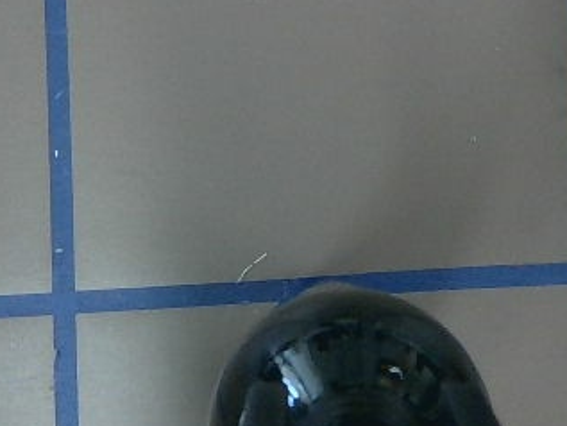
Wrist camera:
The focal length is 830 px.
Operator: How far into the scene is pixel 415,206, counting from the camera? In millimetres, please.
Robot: 378
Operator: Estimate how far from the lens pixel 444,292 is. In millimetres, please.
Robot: 379
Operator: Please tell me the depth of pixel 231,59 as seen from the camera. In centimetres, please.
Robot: 37.6
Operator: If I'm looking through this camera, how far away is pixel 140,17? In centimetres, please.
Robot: 37.6
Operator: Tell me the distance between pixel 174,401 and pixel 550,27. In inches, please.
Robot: 9.5
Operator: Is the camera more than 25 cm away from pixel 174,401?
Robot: yep
